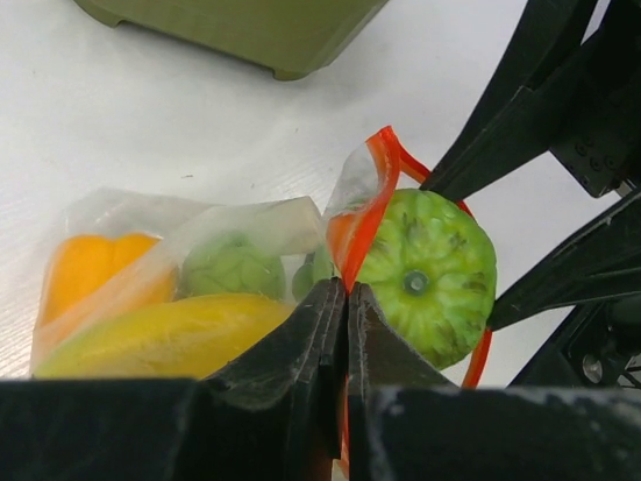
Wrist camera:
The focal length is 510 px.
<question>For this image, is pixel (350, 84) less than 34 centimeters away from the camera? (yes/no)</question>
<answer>no</answer>
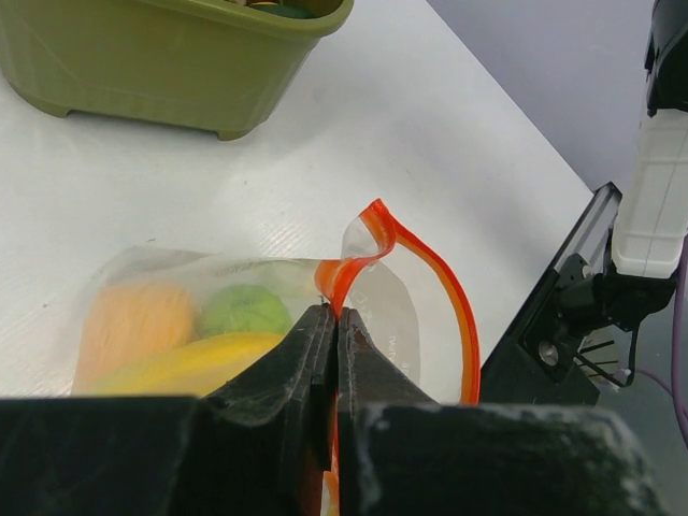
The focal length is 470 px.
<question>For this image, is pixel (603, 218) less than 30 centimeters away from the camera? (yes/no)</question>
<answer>no</answer>
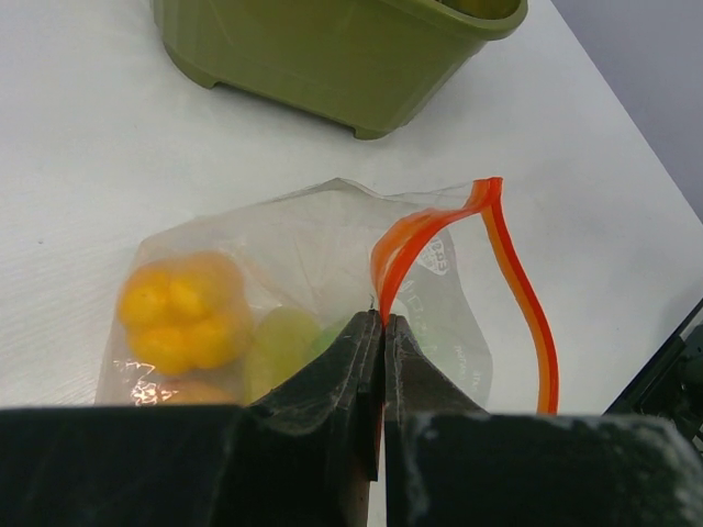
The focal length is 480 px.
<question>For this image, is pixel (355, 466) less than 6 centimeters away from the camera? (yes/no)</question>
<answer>no</answer>
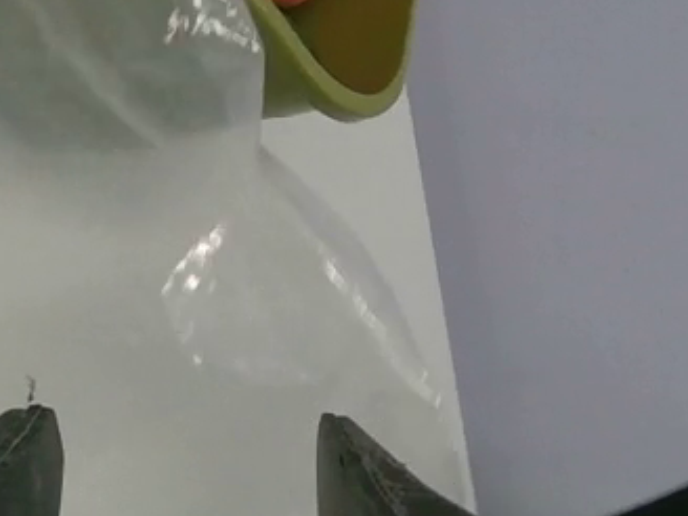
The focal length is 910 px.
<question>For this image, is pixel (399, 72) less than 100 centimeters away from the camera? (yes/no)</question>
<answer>yes</answer>
